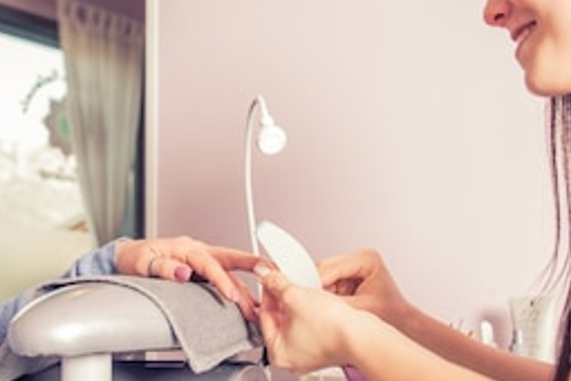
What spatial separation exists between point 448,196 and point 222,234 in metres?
0.49

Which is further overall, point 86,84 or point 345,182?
point 86,84

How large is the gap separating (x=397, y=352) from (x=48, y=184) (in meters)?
3.49

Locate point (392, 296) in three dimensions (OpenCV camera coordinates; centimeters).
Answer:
(13, 13, 126)

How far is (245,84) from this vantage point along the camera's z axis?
6.65 ft

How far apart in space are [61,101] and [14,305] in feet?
9.94

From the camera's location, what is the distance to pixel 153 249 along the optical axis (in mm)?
1266

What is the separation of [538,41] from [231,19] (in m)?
1.15

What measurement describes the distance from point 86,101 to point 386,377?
3645 millimetres

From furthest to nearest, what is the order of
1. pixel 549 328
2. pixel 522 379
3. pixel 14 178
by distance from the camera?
pixel 14 178 → pixel 549 328 → pixel 522 379

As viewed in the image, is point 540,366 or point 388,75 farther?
point 388,75

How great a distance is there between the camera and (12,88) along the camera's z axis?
4010mm

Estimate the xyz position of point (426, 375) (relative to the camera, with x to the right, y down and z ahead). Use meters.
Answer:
(0.10, 0.14, 0.76)

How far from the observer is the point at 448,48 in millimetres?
1819

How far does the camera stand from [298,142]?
1.93 meters

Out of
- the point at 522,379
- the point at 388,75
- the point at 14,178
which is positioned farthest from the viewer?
the point at 14,178

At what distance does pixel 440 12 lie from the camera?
1835mm

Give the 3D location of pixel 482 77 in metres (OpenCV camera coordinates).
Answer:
(0.34, -0.19, 1.78)

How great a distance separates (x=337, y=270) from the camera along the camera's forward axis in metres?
1.29

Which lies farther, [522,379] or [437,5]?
[437,5]

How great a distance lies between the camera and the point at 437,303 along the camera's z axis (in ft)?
5.85

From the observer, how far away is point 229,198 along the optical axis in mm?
2034

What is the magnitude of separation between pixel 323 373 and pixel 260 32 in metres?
0.74
